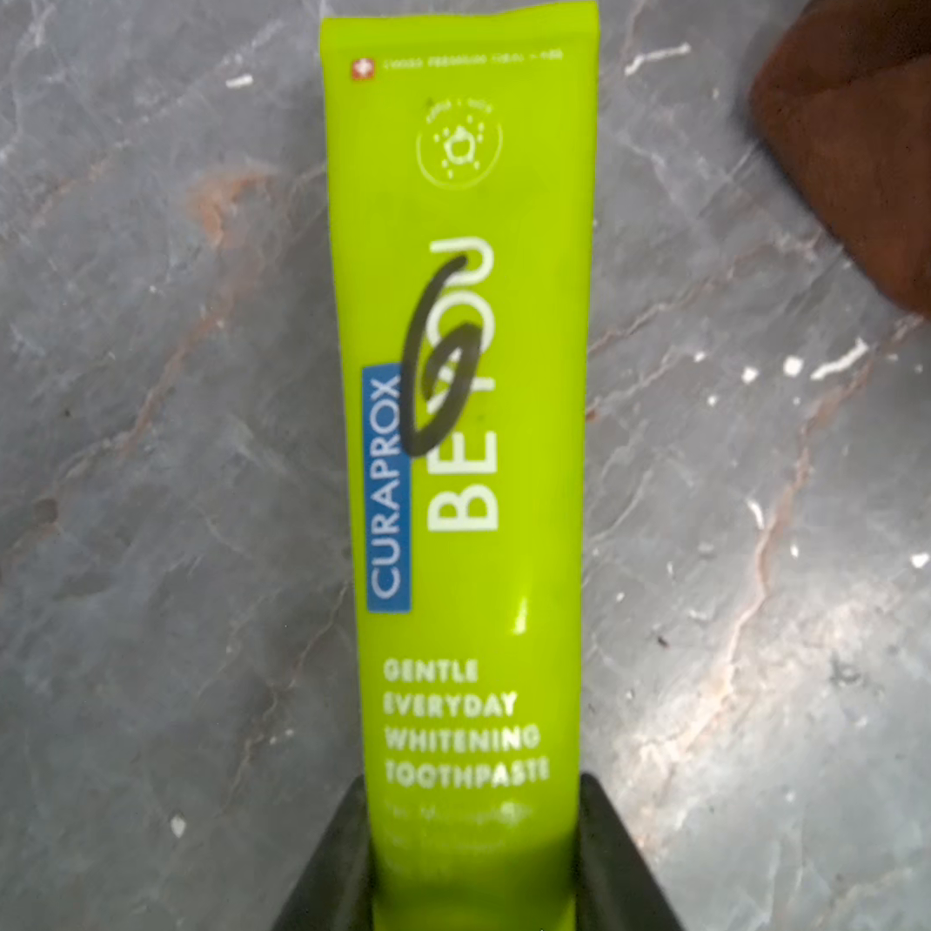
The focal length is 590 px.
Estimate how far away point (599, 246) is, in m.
0.126
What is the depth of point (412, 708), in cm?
7.6
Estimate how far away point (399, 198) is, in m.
0.088
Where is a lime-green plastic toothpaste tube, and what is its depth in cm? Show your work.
Position in the image: (462, 103)
Opposite edges: (350, 492), (580, 492)
Apparent span = 580 - 350 = 230 px
True span: about 3.3 cm
Depth = focal length * true span / apparent span = 590 * 3.3 / 230 = 8.5 cm
